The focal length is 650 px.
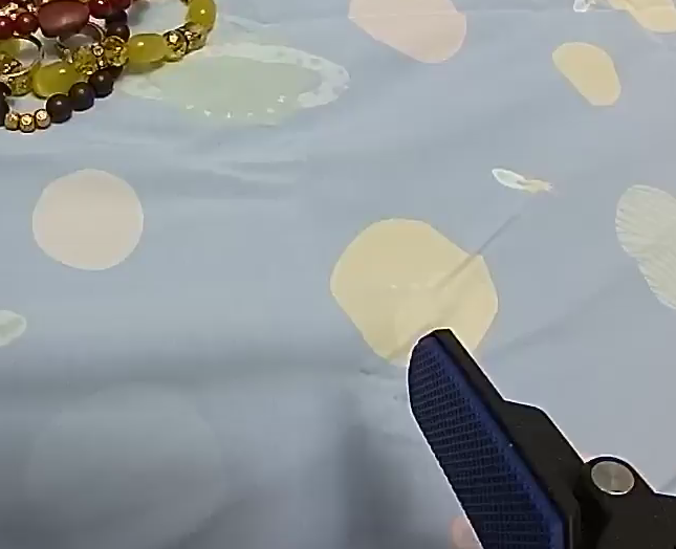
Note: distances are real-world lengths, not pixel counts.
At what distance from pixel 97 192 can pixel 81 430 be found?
0.066m

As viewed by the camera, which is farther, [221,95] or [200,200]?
[221,95]

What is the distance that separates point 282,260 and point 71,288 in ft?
0.179

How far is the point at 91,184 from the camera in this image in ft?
0.546

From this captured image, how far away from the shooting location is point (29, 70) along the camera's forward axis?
0.171 meters

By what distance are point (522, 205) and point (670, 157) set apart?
0.086 m

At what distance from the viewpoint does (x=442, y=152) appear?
203mm

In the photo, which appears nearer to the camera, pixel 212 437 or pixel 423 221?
pixel 212 437

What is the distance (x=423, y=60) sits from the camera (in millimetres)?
224

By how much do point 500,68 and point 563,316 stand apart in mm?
100

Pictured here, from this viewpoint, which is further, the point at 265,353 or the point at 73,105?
the point at 73,105

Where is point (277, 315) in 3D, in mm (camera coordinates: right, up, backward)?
(-15, -10, -162)

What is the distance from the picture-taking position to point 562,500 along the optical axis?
0.080 metres

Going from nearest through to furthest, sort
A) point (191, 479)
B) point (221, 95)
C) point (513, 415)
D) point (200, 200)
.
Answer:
point (513, 415) → point (191, 479) → point (200, 200) → point (221, 95)

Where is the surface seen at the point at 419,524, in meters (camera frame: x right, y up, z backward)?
(0.022, -0.059, -0.146)

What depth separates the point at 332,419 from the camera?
0.153 metres

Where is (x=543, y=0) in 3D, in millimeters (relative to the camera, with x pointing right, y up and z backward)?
(99, 116, -266)

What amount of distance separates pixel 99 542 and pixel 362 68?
166 millimetres

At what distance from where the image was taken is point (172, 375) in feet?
0.485

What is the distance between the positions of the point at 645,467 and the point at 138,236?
0.158 m

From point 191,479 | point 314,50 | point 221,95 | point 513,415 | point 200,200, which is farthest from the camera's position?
point 314,50

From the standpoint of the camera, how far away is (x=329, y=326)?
0.540 ft

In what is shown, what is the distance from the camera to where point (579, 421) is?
0.555ft
